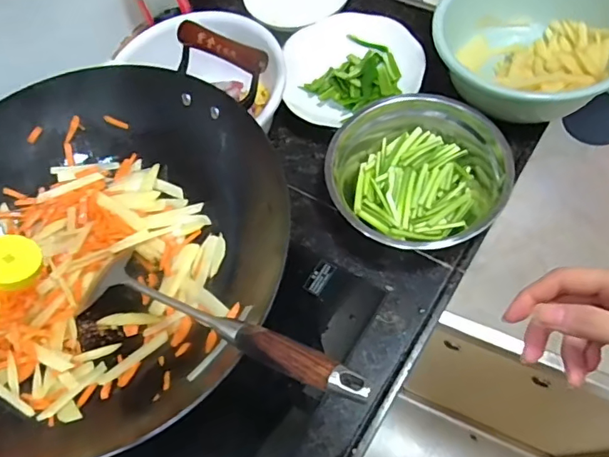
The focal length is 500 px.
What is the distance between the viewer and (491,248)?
1.426 meters

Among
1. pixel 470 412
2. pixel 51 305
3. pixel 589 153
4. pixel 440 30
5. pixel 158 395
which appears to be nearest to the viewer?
pixel 158 395

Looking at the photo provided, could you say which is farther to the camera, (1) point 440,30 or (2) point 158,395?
(1) point 440,30

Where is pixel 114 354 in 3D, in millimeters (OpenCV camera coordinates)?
(-199, 132, 513)

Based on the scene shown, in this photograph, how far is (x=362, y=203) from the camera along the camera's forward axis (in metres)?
0.635

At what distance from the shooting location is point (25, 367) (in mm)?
488

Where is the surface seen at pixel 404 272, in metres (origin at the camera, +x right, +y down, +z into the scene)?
(0.122, 0.054, 0.616)

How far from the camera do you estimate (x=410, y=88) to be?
70.4 centimetres

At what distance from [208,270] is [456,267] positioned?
0.970 feet

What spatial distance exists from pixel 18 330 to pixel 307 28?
56.2 centimetres

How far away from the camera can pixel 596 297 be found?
1.013 ft

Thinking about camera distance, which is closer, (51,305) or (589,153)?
(51,305)

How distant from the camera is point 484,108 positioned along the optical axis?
2.212ft

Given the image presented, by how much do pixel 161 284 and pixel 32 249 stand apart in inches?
5.85

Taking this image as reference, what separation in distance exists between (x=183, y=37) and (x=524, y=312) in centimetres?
44.7

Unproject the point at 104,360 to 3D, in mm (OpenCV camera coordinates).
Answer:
(-207, 137, 506)

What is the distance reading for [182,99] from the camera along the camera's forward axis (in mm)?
567

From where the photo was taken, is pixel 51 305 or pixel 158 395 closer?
pixel 158 395

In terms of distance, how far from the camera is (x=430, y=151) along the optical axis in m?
0.653

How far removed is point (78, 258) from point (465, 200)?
1.553ft

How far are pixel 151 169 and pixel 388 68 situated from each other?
37.3cm

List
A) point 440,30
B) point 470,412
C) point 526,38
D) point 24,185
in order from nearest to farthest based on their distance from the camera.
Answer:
point 24,185 → point 440,30 → point 526,38 → point 470,412

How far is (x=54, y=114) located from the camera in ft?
1.889
